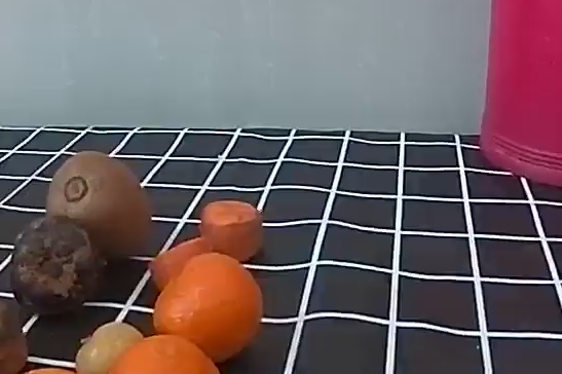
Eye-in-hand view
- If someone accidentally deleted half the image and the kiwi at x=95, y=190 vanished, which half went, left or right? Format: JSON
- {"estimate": "left"}
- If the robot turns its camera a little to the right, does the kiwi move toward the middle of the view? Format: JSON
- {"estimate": "no"}
